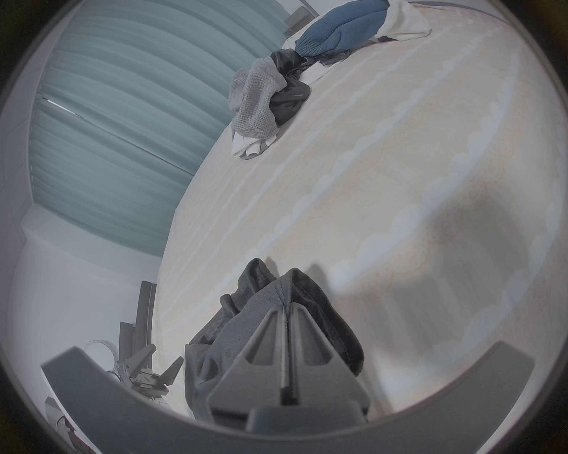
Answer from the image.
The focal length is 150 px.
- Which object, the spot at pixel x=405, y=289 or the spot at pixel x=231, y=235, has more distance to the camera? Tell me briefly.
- the spot at pixel x=231, y=235
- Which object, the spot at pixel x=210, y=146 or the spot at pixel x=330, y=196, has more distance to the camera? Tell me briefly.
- the spot at pixel x=210, y=146
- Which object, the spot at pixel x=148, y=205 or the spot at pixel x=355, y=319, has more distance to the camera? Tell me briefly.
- the spot at pixel x=148, y=205
